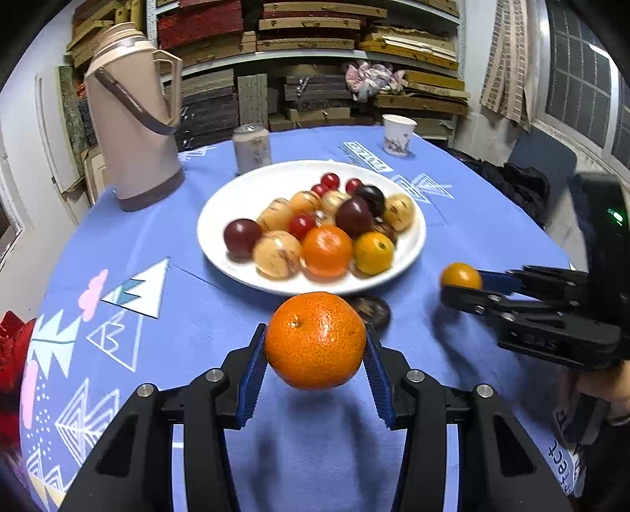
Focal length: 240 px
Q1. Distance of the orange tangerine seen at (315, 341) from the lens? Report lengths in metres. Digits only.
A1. 0.094

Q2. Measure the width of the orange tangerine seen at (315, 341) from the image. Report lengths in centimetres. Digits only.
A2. 4.6

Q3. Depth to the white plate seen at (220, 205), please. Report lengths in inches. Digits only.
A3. 11.1

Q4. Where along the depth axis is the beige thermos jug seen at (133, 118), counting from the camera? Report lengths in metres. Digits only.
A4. 0.251

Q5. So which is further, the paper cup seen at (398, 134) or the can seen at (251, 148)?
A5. paper cup

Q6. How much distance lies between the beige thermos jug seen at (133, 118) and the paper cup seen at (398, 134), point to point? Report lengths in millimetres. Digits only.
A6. 506

